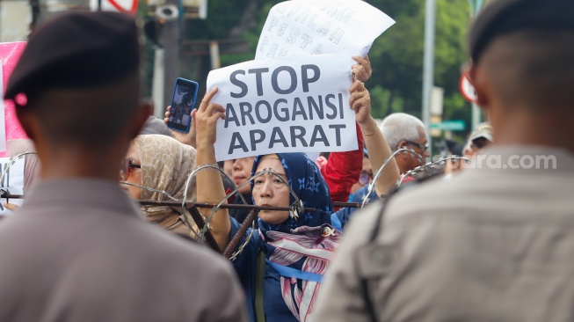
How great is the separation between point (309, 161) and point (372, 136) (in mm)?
336

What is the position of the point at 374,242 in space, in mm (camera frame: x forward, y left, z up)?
(2098, -173, -160)

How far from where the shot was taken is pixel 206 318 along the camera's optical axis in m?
2.06

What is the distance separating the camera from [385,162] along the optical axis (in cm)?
471

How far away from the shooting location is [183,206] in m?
4.36

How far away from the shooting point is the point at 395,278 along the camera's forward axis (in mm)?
2068

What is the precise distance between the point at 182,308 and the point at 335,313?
12.1 inches

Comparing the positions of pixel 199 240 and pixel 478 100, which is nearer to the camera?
pixel 478 100

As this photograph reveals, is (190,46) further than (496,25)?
Yes

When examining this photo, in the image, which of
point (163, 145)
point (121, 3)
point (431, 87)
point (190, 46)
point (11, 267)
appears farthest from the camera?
point (431, 87)

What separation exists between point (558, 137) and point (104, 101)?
919mm

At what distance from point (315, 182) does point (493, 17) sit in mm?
2848

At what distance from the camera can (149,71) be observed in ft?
105

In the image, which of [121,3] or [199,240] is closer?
[199,240]

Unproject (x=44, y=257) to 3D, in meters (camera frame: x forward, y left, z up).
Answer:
(2.05, 0.47, -0.18)

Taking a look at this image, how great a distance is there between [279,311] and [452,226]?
2.62 m

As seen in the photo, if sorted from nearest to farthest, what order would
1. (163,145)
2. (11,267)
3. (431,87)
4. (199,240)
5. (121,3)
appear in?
(11,267)
(199,240)
(163,145)
(121,3)
(431,87)

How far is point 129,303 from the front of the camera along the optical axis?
2023 mm

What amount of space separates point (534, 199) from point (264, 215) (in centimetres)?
275

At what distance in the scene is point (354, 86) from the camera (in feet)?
16.6

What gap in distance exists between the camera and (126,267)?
204 centimetres

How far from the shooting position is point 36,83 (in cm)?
214

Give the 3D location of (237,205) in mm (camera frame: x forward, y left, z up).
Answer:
(4262, 197, -177)
